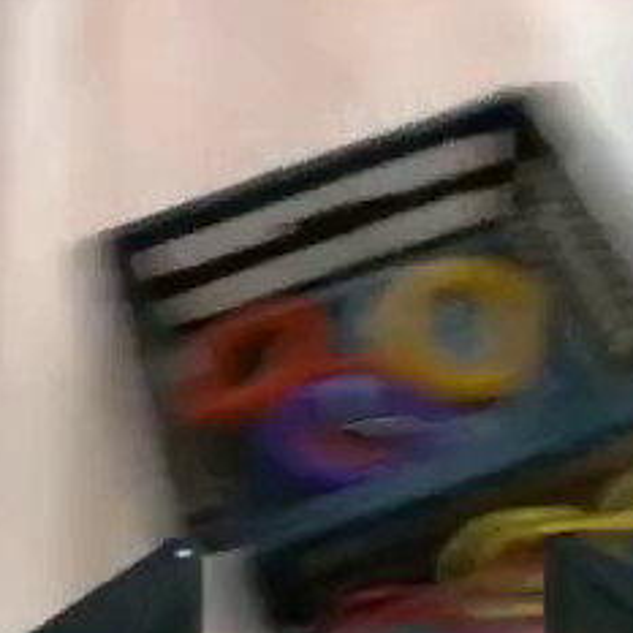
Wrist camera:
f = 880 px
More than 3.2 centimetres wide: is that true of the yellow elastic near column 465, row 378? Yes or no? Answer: Yes.
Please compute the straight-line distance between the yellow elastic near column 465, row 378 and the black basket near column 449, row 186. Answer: 6.6 centimetres.
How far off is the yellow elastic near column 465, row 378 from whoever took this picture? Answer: 28.6 centimetres.
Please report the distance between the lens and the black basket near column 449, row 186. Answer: 29.6 centimetres.
